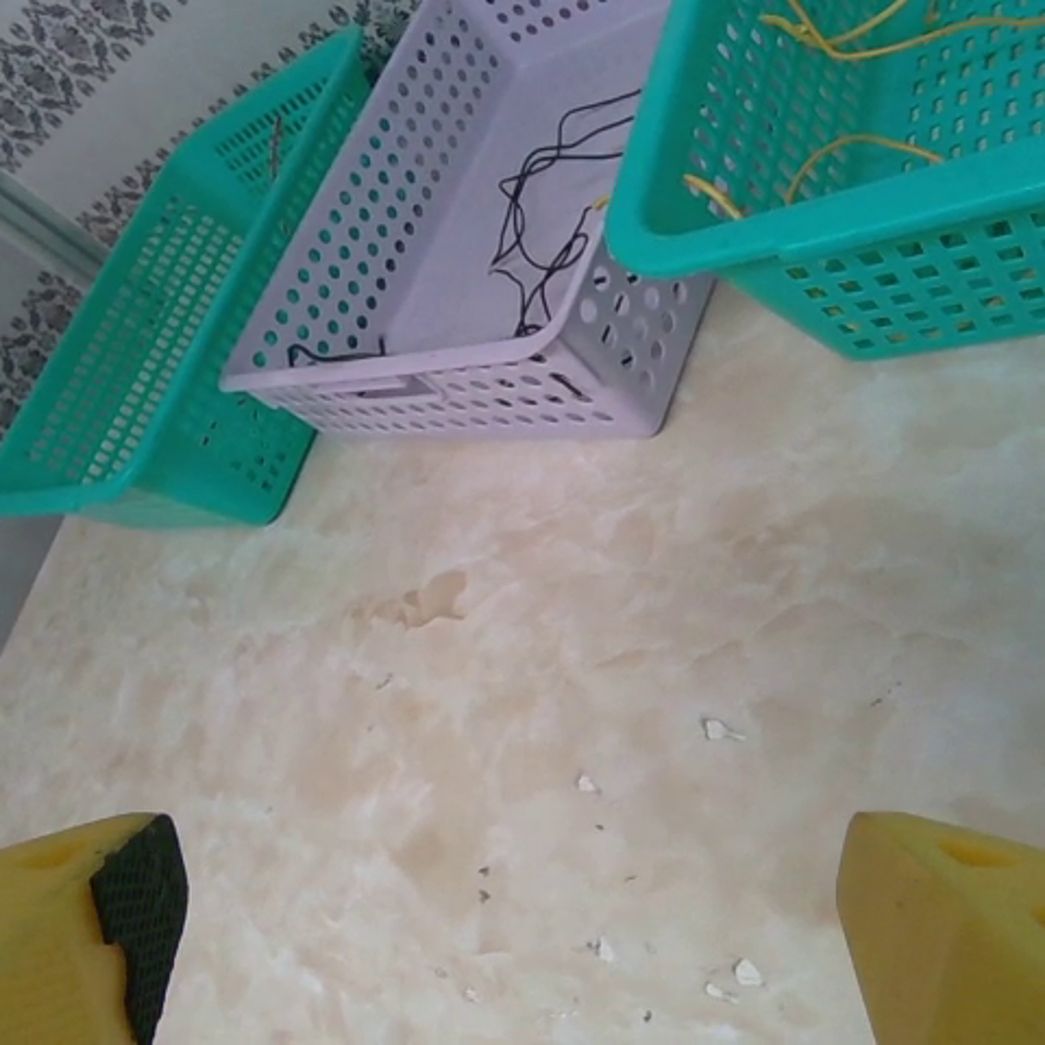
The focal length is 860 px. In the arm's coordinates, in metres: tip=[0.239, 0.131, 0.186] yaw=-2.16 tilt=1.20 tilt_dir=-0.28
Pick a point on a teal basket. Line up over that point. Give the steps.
Teal basket: pixel (140, 473)
Spot straight below the gripper: (961, 1021)
Gap right in the picture ≈ -0.287 m
Gap up in the picture ≈ 0.256 m
Picture right, in the arm's axes = (cos(yaw), sin(yaw)) = (cos(-2.16), sin(-2.16)) = (-0.556, -0.831)
Picture up, in the arm's axes = (-sin(yaw), cos(yaw)) = (0.831, -0.556)
Move = gap right · picture right + gap up · picture up = -0.287 · (-0.556, -0.831) + 0.256 · (0.831, -0.556) = (0.372, 0.096) m
Target = tip + move = (0.239, 0.131) + (0.372, 0.096) = (0.611, 0.227) m
Length of the move = √(0.372² + 0.096²) = 0.384 m
Lined up to begin with (within 0.02 m)? 0.384 ≥ 0.02, so no
